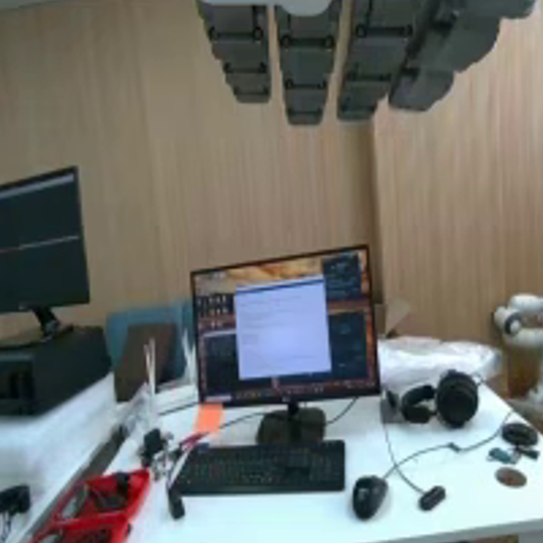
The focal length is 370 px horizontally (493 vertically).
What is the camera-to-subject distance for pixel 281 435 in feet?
3.448

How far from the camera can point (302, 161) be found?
2.547 m

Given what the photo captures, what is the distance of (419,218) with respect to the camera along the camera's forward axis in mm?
2342

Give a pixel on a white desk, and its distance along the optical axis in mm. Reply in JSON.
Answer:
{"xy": [234, 519], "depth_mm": 812}

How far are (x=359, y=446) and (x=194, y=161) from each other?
201.4 centimetres

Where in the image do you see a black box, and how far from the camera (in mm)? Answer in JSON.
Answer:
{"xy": [36, 370], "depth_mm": 1050}

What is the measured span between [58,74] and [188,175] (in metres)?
1.055

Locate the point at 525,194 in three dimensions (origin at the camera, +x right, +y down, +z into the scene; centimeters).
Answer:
(166.8, -38.4, 236.9)

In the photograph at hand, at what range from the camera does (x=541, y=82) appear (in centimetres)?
232.5

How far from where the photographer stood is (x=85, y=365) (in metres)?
1.212

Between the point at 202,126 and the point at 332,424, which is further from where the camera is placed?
the point at 202,126

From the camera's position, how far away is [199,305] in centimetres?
111.3

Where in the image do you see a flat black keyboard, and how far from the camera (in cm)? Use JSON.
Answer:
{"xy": [259, 468], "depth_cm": 93.3}

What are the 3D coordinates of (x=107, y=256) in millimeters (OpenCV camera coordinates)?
(-1159, -81, 2658)

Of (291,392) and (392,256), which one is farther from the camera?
(392,256)

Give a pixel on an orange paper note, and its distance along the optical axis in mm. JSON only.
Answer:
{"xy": [210, 419], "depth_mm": 1080}

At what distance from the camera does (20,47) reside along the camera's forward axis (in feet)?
8.587

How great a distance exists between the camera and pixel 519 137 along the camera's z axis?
234.1 centimetres

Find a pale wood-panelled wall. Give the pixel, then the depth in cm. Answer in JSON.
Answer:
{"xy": [126, 142], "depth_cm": 260.8}

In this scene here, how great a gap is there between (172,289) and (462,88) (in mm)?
2177

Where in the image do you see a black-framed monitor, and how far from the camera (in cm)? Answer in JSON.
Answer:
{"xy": [283, 321], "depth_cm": 106.0}

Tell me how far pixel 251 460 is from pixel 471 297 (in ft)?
6.485

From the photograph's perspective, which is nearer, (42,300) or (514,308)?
(42,300)
